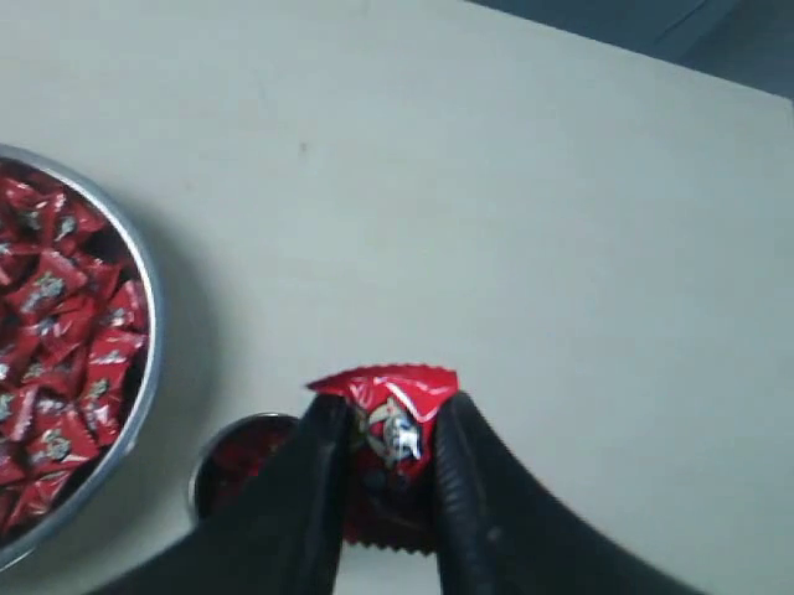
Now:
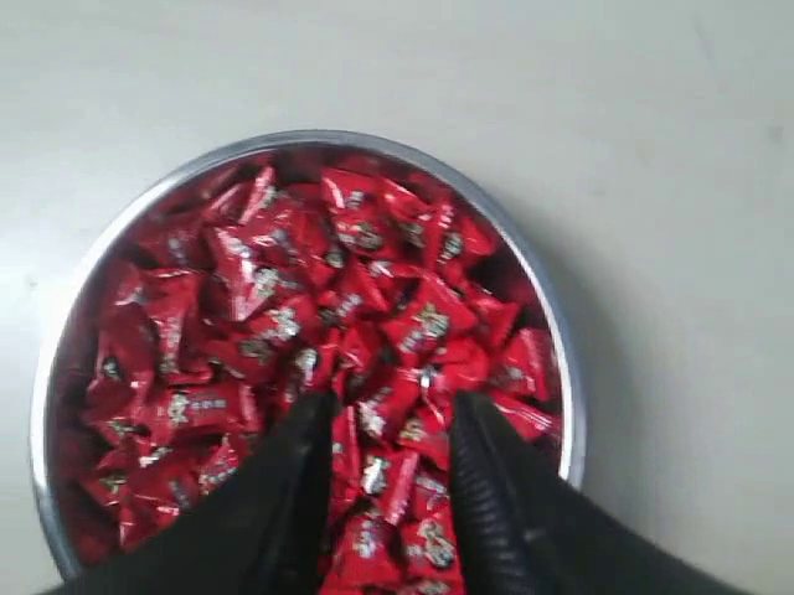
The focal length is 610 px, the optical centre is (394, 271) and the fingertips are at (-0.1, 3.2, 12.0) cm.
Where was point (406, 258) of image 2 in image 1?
[25, 239]
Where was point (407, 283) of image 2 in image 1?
[26, 259]
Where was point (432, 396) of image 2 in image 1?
[50, 340]
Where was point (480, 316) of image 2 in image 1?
[90, 276]
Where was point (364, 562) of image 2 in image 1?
out of view
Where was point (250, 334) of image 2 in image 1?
out of view
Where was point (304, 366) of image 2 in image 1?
out of view
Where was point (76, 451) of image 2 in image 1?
out of view
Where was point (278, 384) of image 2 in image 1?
out of view
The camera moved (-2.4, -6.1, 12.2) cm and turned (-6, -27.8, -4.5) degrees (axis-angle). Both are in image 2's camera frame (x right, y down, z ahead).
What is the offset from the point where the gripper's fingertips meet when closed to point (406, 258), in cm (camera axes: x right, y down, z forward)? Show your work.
Same point in image 1: (25, 239)
Lens distortion: small
Corrected for the turn = (25, 239) rotated by (6, 27.8, 4.5) degrees = (361, 168)
Parallax in y = 168 − 258 = -90 px
Pixels from centre = 168 − 271 = -103 px
Depth = (focal length × move down − pixels from centre × move ahead) / parallax = (610 × (-6.1) − (-103) × 12.2) / (-90) = (-3721 − (-1256.6)) / (-90) = -2464.4 / (-90) = 27.4 cm
Right of the camera = (x − centre x) × depth / focal length = (406 − 394) × 27.4 / 610 = 0.5 cm
Down from the camera = (y − centre y) × depth / focal length = (258 − 271) × 27.4 / 610 = -0.6 cm
Offset = (right, down, depth) − fingertips = (0.5, -0.6, 27.4) − (-0.1, 3.2, 12.0) = (0.6, -3.8, 15.4) cm
Would the fingertips close on that exact spot? no
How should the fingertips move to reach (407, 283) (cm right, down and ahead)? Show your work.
Same point in image 1: (26, 259)
Lens distortion: small
Corrected for the turn = (26, 259) rotated by (6, 27.8, 4.5) degrees = (361, 186)
Parallax in y = 186 − 283 = -97 px
Pixels from centre = 186 − 271 = -85 px
Depth = (focal length × move down − pixels from centre × move ahead) / parallax = (610 × (-6.1) − (-85) × 12.2) / (-97) = (-3721 − (-1037)) / (-97) = -2684 / (-97) = 27.7 cm
Right of the camera = (x − centre x) × depth / focal length = (407 − 394) × 27.7 / 610 = 0.6 cm
Down from the camera = (y − centre y) × depth / focal length = (283 − 271) × 27.7 / 610 = 0.5 cm
Offset = (right, down, depth) − fingertips = (0.6, 0.5, 27.7) − (-0.1, 3.2, 12.0) = (0.7, -2.7, 15.7) cm
Would the fingertips close on that exact spot? no
